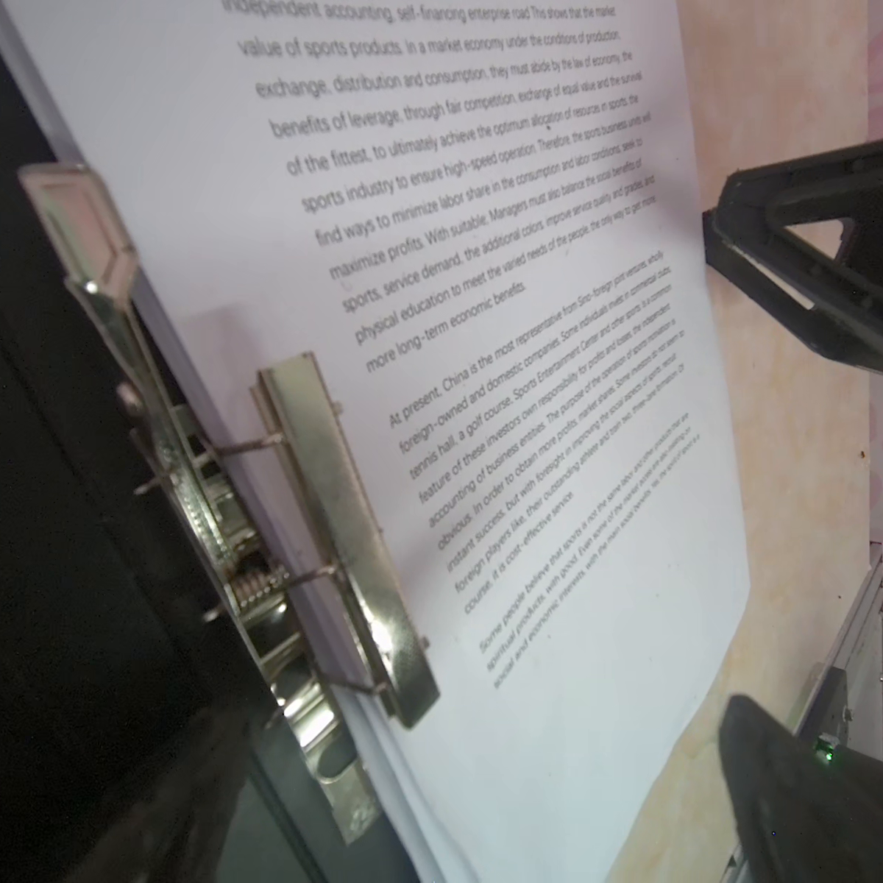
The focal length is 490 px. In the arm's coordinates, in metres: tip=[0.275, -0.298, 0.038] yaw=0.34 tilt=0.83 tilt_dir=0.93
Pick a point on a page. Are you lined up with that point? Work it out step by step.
Page: pixel (405, 188)
Going straight down, the gripper lands at: (436, 701)
Gap right in the image ≈ 0.005 m (measured in the arm's xy plane; from this camera angle, the point appears left of the landing spot)
Gap up in the image ≈ 0.105 m
Image right, in the arm's axes = (cos(yaw), sin(yaw)) = (cos(0.34), sin(0.34)) = (0.943, 0.333)
Image up, in the arm's axes = (-sin(yaw), cos(yaw)) = (-0.333, 0.943)
Move = gap right × image right + gap up × image up = 0.005 × (0.943, 0.333) + 0.105 × (-0.333, 0.943) = (-0.030, 0.101) m
Goal = tip + move = (0.275, -0.298) + (-0.030, 0.101) = (0.245, -0.197) m
Distance to move = √((-0.030)² + 0.101²) = 0.105 m
Lined up (within 0.02 m)? 0.105 ≥ 0.02, so no
